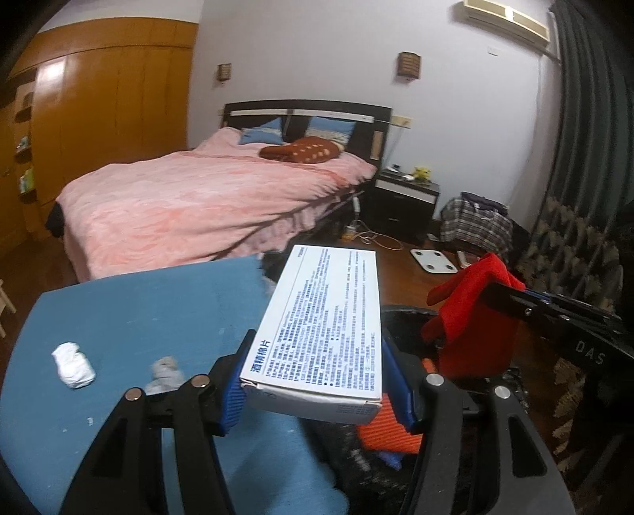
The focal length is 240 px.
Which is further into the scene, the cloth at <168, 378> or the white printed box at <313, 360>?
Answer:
cloth
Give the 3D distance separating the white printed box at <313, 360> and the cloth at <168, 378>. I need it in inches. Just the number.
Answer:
9.2
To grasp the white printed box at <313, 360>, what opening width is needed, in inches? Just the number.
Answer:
2.1
